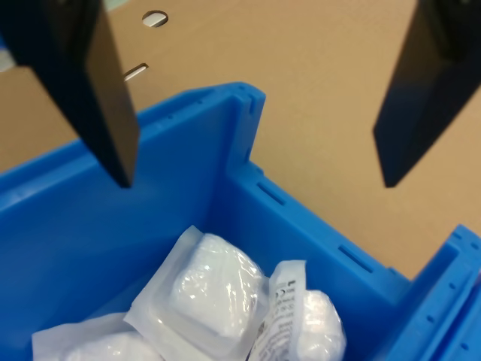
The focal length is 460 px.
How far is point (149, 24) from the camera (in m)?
0.444
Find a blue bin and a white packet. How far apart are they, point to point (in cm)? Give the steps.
Blue bin: pixel (84, 242), depth ≈ 21.9 cm
White packet: pixel (206, 295), depth ≈ 23.4 cm
Offset across the image ≈ 6.3 cm
Depth offset = 23.4 − 21.9 = 1.5 cm
Total distance = √(offset across the image² + depth offset²) = √(6.3² + 1.5²) = 6.5 cm
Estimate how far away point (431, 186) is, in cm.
34.8
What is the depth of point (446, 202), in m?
0.341
